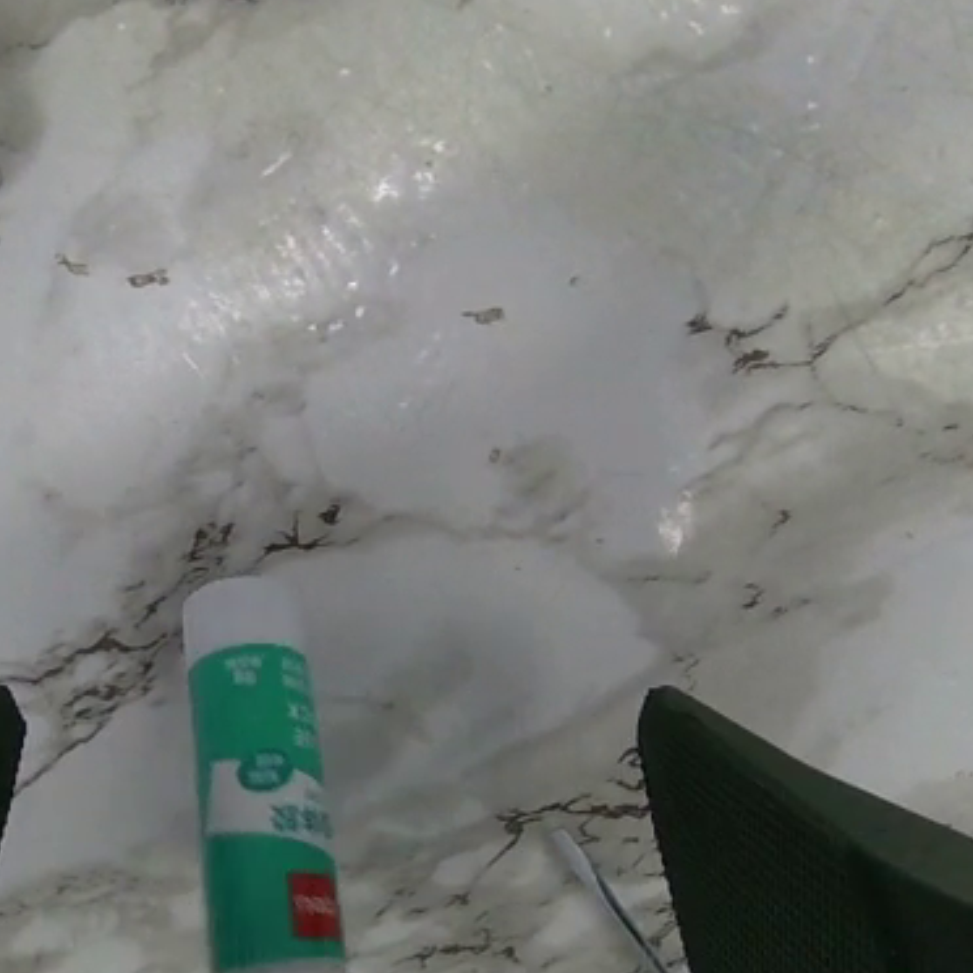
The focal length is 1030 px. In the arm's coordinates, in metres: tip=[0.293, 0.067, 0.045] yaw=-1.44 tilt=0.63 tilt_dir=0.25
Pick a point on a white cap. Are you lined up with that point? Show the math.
White cap: pixel (228, 610)
Spot straight below the gripper: (352, 646)
Gap right in the image ≈ -0.019 m
Gap up in the image ≈ 0.011 m
Image right, in the arm's axes = (cos(yaw), sin(yaw)) = (cos(-1.44), sin(-1.44)) = (0.130, -0.991)
Image up, in the arm's axes = (-sin(yaw), cos(yaw)) = (0.991, 0.130)
Move = gap right × image right + gap up × image up = -0.019 × (0.130, -0.991) + 0.011 × (0.991, 0.130) = (0.008, 0.020) m
New position = tip + move = (0.293, 0.067) + (0.008, 0.020) = (0.301, 0.087) m
Distance to move = √(0.008² + 0.020²) = 0.022 m
Lined up (within 0.02 m)? 0.022 ≥ 0.02, so no
